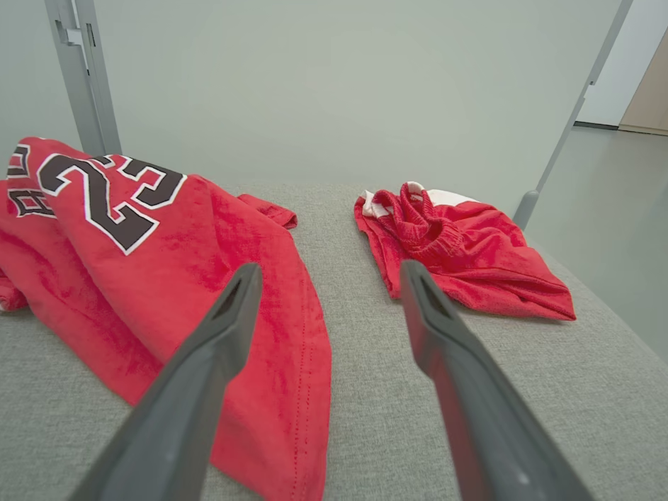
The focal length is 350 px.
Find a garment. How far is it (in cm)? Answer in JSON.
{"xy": [108, 239], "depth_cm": 21.3}
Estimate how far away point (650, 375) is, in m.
0.26
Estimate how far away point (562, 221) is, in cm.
177.8
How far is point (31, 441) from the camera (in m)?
0.16
